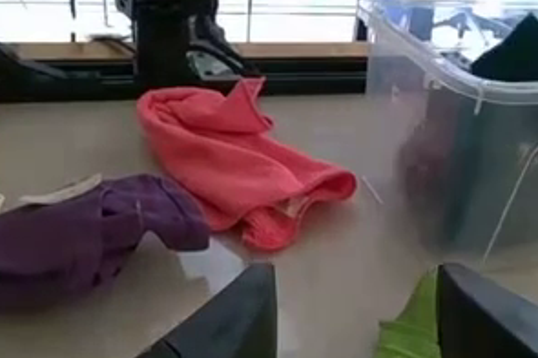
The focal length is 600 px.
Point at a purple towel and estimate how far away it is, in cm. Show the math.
Position in the image: (35, 256)
Opposite edges: (47, 206), (77, 294)
Size in the image = √((77 - 47)² + (294 - 206)²) = 93 px
Real size ≈ 5.2 cm
Distance = focal length · real size / size in the image = 600 · 5.2 / 93 = 33.5 cm
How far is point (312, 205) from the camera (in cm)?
46.8
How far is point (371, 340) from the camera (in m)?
0.35
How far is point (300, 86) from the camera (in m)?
0.65
